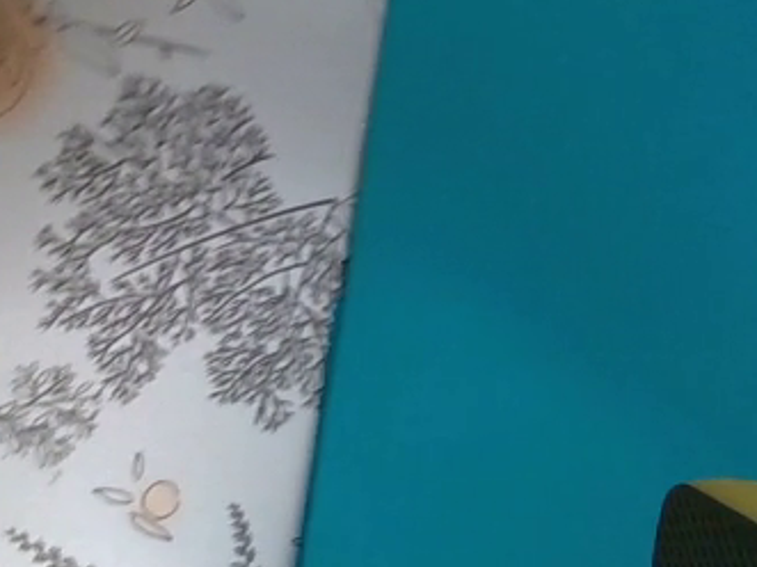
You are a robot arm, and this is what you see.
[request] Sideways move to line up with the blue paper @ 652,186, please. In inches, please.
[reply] right: 2.4 in
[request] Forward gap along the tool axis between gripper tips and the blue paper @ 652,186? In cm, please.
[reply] approx. 6.3 cm
